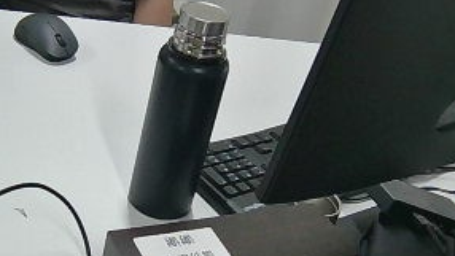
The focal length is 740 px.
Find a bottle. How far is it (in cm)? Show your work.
Pixel: (190, 73)
Endpoints: (149, 102), (214, 117)
Size in the image = √((214 - 149)² + (117 - 102)²) = 67 px
True size ≈ 6.5 cm
Depth = focal length · true size / size in the image = 740 · 6.5 / 67 = 71.8 cm
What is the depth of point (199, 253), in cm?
64.6
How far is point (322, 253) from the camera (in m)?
0.680
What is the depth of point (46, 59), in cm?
101.8
